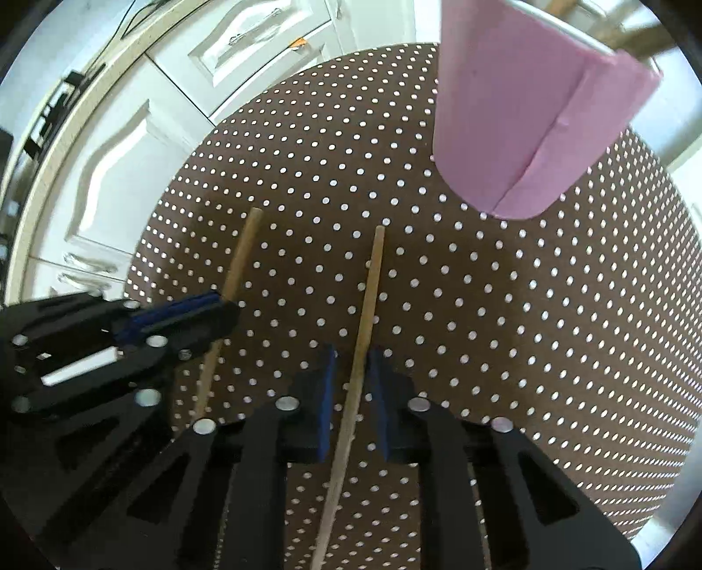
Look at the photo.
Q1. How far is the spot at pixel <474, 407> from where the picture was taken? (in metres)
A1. 0.101

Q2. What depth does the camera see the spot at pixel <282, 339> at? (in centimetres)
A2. 12.1

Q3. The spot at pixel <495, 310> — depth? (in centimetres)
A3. 10.6

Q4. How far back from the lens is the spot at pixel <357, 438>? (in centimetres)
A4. 10.8

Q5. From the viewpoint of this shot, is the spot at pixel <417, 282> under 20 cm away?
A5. Yes

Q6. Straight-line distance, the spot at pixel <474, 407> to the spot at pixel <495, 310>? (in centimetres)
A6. 4.3

